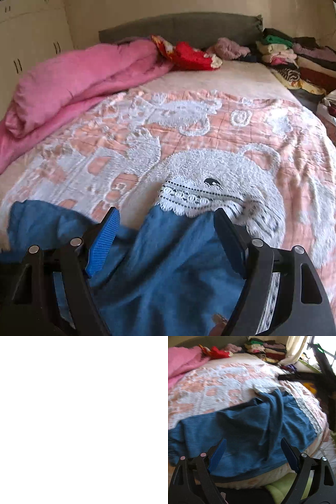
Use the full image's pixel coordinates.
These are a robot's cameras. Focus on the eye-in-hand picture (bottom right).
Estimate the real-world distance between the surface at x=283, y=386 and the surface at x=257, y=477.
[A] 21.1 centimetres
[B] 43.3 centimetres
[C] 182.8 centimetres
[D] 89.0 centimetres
B
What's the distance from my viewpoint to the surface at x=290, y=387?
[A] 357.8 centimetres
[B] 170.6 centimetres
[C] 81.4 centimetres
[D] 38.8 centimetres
D
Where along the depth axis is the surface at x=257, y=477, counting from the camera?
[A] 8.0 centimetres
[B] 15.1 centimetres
B
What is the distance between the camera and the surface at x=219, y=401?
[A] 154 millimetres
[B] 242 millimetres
B
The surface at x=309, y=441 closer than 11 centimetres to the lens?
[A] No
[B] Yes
A
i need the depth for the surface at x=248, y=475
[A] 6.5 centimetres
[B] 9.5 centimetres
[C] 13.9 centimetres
C
